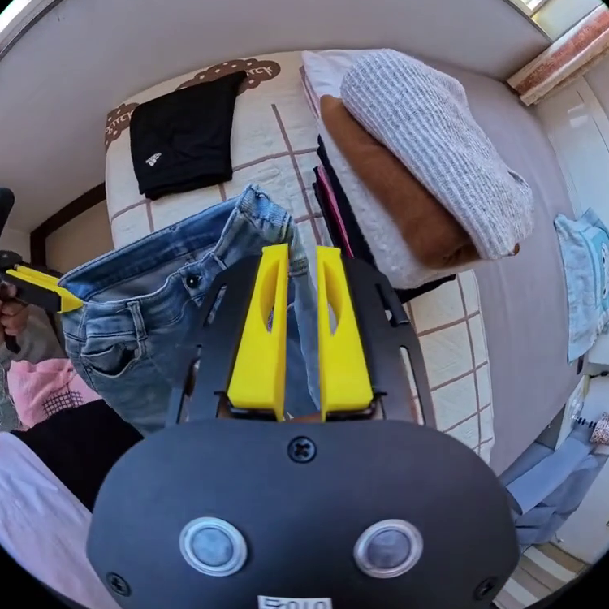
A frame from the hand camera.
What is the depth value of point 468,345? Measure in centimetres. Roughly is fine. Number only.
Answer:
74
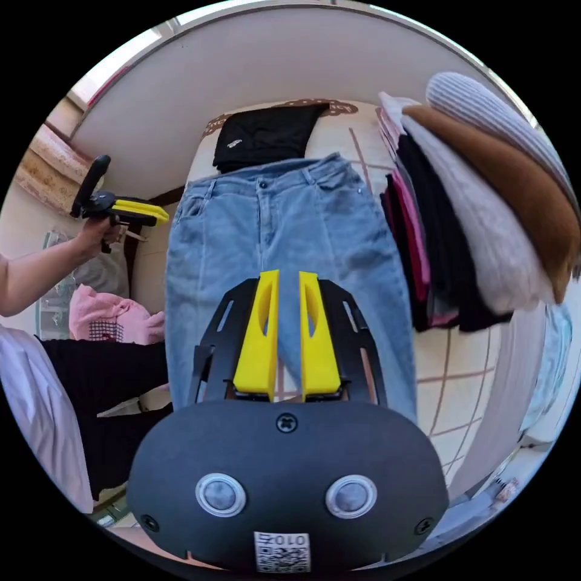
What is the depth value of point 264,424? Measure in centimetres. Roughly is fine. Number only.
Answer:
4
